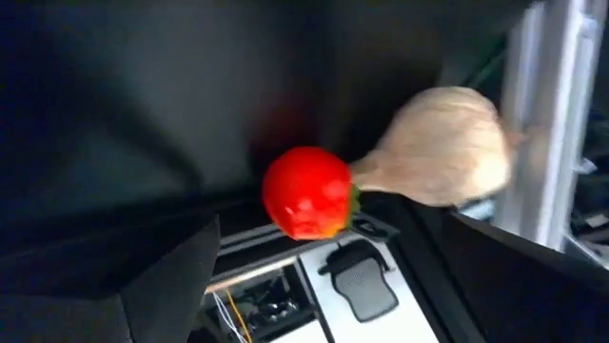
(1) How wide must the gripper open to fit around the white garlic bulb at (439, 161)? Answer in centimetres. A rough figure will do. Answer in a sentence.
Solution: The estimated width of the white garlic bulb at (439, 161) is 4 cm.
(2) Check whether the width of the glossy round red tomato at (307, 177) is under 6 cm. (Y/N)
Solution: Y
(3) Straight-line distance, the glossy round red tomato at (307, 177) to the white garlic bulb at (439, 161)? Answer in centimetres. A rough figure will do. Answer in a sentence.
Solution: The Euclidean distance from the glossy round red tomato at (307, 177) to the white garlic bulb at (439, 161) measures 4 cm.
